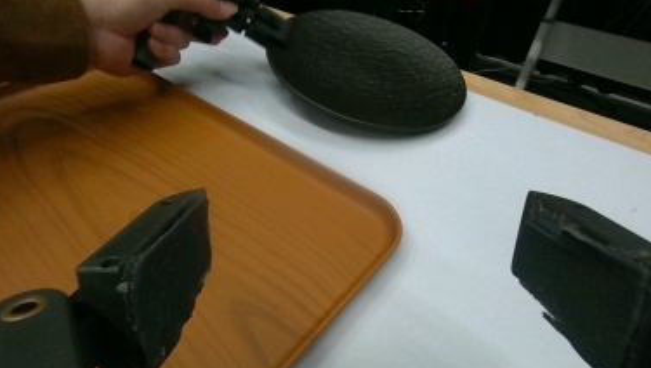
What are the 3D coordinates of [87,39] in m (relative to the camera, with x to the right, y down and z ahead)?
(-0.187, -0.114, 0.297)

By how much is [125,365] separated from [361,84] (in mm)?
365

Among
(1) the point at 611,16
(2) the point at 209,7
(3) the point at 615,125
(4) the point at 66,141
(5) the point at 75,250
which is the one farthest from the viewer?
(1) the point at 611,16

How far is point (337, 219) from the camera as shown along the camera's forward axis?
26.0cm

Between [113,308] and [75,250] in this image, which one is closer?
[113,308]

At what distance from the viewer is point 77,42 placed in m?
0.293

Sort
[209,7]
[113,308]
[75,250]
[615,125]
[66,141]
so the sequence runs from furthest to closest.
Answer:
[615,125] → [209,7] → [66,141] → [75,250] → [113,308]

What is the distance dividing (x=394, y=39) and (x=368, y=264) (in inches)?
12.97

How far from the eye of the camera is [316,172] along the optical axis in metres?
0.287

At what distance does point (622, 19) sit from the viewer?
1438mm

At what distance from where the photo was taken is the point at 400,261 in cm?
23.8

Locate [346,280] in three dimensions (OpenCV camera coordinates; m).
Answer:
(0.012, 0.057, 0.223)

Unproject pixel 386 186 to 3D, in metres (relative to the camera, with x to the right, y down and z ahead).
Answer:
(0.047, 0.002, 0.293)

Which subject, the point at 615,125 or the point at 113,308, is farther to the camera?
the point at 615,125

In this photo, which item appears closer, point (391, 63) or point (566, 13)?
point (391, 63)

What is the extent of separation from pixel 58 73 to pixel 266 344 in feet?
0.896

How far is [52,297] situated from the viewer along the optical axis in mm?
60

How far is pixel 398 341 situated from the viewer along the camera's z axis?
0.198m

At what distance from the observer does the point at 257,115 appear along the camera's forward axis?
362mm

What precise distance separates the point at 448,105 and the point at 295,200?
0.620ft

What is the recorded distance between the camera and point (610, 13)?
4.721ft

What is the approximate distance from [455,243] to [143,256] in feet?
0.735

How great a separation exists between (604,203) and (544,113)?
160 millimetres
